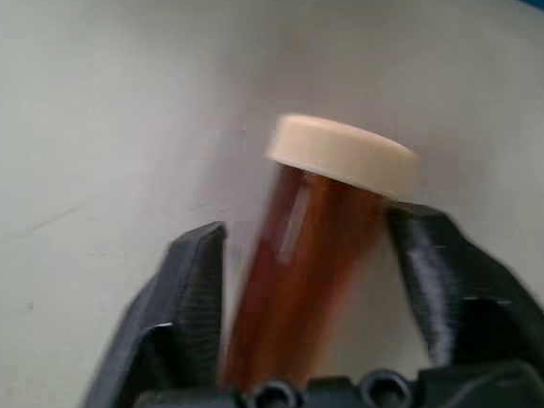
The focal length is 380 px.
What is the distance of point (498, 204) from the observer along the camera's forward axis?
10.3cm

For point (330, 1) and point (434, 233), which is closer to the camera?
point (434, 233)

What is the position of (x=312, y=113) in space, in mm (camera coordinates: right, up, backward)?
(12, 26, -109)

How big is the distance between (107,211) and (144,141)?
0.082ft

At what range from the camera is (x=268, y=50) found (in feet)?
0.37

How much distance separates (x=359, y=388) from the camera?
0.06 meters

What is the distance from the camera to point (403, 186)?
0.09m

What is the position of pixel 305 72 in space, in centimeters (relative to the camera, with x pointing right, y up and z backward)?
(1.0, 3.9, -11.0)

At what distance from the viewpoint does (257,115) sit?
111 millimetres

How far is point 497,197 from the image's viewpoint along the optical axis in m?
0.10

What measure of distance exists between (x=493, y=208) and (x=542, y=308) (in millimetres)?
45

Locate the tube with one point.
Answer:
[306, 253]

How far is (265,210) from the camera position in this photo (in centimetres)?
10.8

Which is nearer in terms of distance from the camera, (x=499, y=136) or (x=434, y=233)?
(x=434, y=233)

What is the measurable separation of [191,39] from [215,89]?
1.8cm

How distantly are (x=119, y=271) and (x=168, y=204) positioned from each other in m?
0.03

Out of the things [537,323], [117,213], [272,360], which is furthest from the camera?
[117,213]

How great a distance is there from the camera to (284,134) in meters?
0.09
